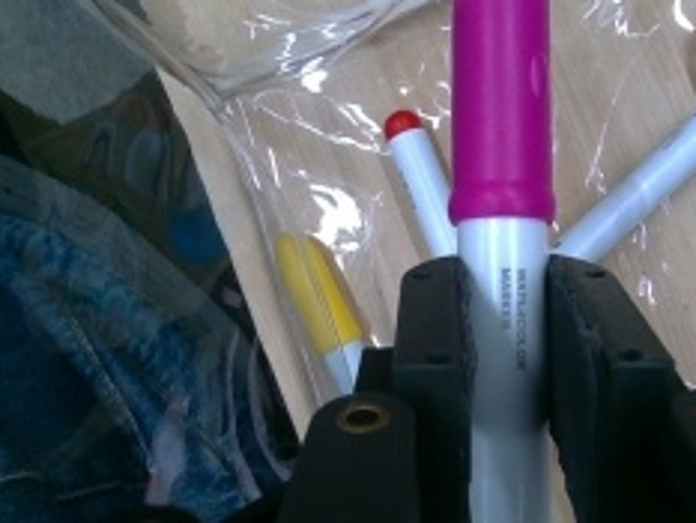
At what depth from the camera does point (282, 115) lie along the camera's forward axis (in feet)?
0.849

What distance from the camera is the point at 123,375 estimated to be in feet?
0.956

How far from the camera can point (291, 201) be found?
0.256 metres

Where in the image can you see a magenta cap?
[503,171]

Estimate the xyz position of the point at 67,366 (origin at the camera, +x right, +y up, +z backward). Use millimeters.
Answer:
(-113, -43, -286)

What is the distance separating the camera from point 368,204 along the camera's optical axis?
0.818 ft

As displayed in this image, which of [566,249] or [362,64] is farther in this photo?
[362,64]

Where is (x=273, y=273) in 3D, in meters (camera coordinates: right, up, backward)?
(-0.027, -0.005, -0.253)

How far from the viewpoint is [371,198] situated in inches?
9.80

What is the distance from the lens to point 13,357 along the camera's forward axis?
277mm

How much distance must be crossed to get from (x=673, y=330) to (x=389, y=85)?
140 mm

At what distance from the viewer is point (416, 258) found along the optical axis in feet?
0.801

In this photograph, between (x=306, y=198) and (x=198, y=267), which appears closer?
(x=306, y=198)

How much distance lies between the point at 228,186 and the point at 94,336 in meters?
0.097

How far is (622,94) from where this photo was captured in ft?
0.750

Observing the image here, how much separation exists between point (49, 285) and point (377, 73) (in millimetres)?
179

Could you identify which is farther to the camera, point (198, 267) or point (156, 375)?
point (198, 267)

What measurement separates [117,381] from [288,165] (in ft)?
0.385
